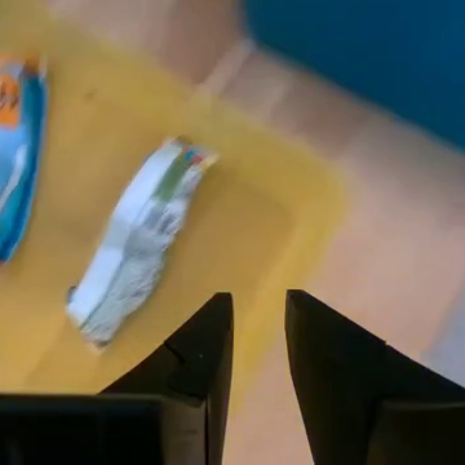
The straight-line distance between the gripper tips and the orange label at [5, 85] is 22 centimetres.
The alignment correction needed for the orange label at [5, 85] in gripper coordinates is 13 centimetres to the left and 6 centimetres up.
